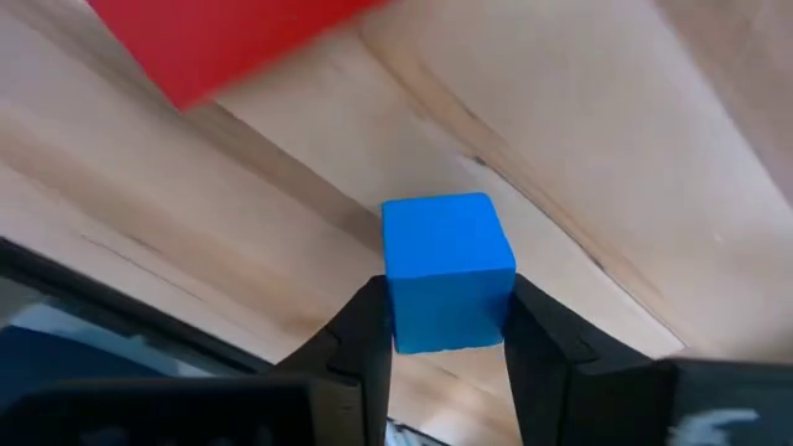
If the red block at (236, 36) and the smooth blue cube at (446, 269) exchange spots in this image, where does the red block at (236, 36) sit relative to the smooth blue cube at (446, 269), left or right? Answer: Right.
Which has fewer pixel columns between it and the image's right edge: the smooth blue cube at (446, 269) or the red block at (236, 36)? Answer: The smooth blue cube.
